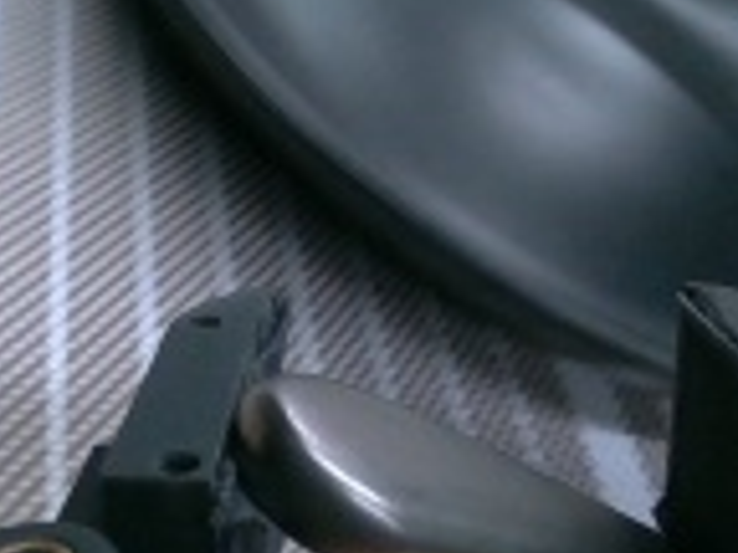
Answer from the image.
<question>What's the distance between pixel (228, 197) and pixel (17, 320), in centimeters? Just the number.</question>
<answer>4.9</answer>
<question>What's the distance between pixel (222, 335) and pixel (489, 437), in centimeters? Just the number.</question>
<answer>8.9</answer>
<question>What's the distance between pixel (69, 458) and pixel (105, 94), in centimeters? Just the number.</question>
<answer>7.6</answer>
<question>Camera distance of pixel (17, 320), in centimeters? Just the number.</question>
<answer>14.7</answer>
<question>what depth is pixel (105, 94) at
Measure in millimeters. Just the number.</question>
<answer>190</answer>
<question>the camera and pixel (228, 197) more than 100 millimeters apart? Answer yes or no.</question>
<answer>Yes.</answer>
